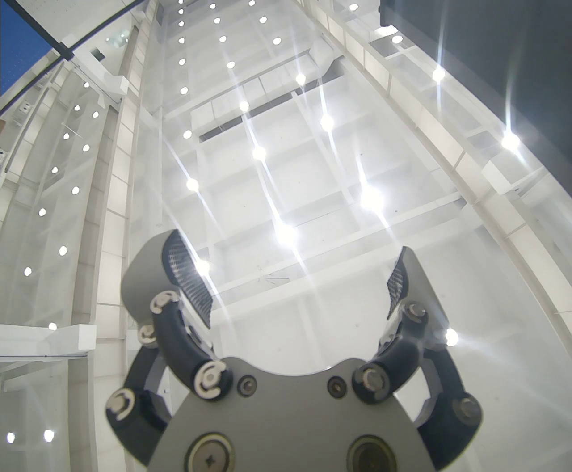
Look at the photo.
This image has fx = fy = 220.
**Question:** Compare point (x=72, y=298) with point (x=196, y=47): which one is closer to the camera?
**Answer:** Point (x=72, y=298).

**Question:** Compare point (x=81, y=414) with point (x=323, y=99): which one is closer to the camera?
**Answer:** Point (x=81, y=414).

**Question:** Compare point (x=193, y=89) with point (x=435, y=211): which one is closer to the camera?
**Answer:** Point (x=435, y=211).

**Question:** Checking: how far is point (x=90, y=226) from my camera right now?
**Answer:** 22.2 feet.

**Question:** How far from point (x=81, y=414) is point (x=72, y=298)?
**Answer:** 10.2 feet.

